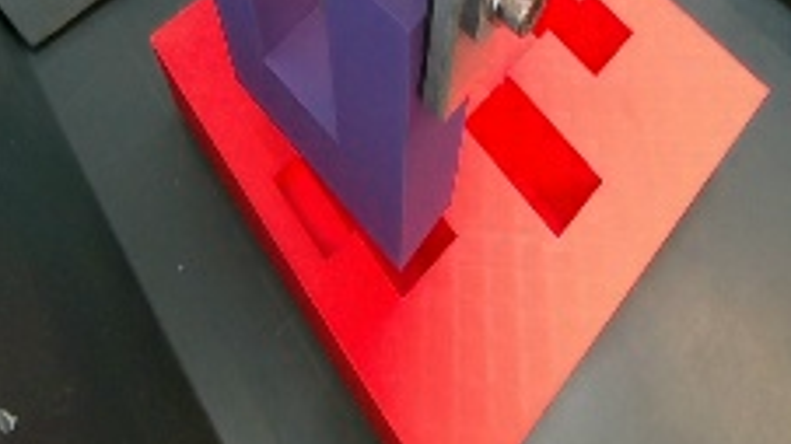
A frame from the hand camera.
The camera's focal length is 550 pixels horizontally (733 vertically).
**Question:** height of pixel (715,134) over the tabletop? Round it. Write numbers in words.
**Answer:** five centimetres

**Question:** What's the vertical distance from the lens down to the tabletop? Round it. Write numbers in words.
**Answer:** twenty-eight centimetres

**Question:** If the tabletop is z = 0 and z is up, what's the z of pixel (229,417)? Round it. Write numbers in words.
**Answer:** zero centimetres

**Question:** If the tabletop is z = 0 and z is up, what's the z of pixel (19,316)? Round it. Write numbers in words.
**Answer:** nine centimetres

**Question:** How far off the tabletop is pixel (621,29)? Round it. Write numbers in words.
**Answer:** five centimetres

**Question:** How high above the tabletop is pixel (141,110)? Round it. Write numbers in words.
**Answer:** zero centimetres

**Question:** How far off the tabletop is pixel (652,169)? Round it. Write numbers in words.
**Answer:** five centimetres

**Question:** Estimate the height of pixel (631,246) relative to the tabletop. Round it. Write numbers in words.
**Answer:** five centimetres

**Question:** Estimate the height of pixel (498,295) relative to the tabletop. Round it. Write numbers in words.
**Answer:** five centimetres

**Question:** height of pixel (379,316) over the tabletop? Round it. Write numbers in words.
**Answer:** five centimetres

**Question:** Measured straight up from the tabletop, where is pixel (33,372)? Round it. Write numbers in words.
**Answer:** nine centimetres

